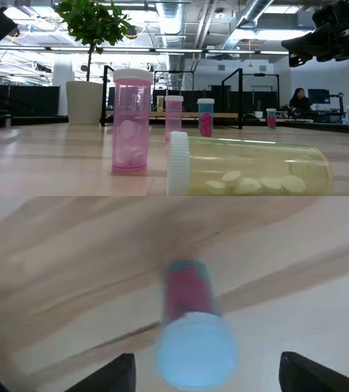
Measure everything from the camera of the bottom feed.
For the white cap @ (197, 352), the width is 2.6 centimeters.
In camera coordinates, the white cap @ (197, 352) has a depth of 10.9 centimeters.
